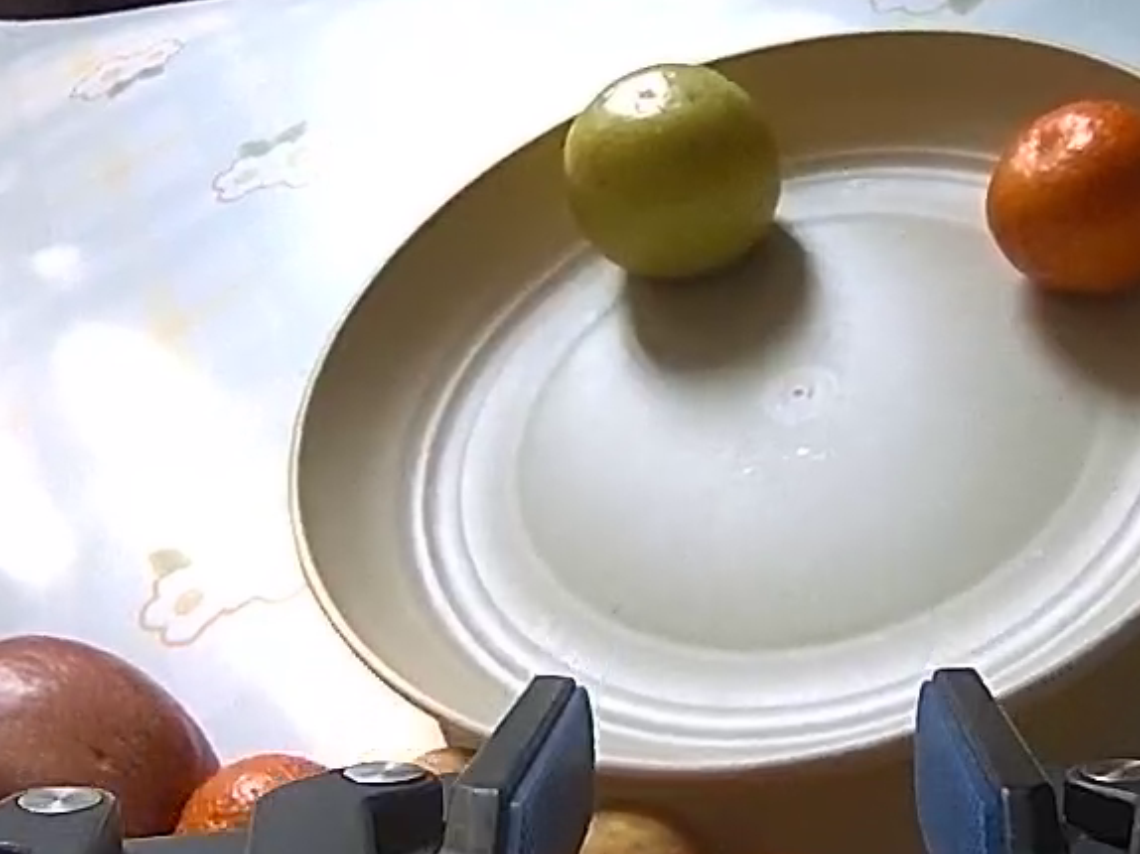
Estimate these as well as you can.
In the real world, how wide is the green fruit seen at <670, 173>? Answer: Around 4.8 cm
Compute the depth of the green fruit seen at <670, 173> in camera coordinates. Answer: Around 31.5 cm
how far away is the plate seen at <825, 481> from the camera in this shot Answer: Around 28.3 cm
